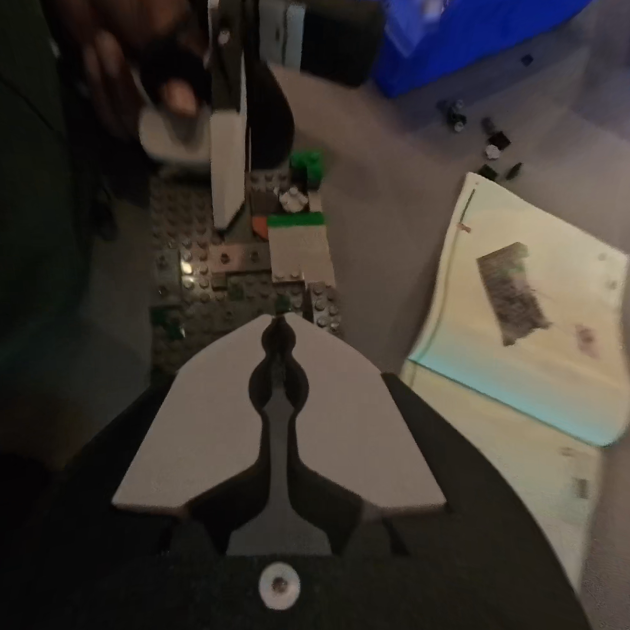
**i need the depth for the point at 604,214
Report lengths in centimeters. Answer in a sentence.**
The camera sees the point at 604,214 at a depth of 37.9 centimeters.

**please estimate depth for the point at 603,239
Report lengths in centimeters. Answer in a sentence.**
The depth of the point at 603,239 is 37.0 centimeters.

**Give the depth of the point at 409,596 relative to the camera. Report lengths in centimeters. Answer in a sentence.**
Looking through the camera, the point at 409,596 is about 4.7 centimeters away.

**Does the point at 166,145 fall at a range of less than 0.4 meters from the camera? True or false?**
true

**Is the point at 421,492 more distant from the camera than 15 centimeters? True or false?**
false

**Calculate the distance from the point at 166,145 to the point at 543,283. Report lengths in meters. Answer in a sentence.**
The real-world distance between the point at 166,145 and the point at 543,283 is approximately 0.322 meters.

